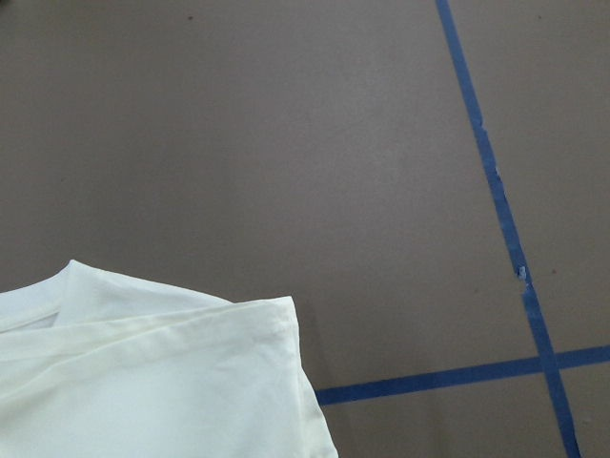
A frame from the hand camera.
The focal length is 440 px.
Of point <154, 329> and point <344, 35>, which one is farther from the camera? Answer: That's point <344, 35>.
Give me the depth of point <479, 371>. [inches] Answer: I'd estimate 11.2 inches.
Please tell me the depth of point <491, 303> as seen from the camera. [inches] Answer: Looks like 11.6 inches.
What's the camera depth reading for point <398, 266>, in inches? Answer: Approximately 12.1 inches.
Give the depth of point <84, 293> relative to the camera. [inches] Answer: Roughly 12.4 inches from the viewpoint.
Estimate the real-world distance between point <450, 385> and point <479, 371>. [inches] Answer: Roughly 0.8 inches.
